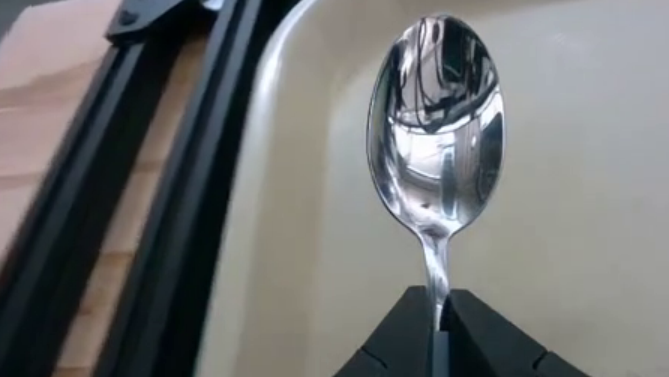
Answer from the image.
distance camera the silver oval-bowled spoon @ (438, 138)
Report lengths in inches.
About 4.5 in.
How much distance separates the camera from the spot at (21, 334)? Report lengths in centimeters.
About 16.2 cm.
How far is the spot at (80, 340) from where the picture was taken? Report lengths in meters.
About 0.168 m.
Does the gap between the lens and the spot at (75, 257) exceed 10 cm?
Yes.
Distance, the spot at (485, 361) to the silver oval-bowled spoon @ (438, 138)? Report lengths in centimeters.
About 5.9 cm.
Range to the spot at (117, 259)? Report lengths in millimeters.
About 185 mm.
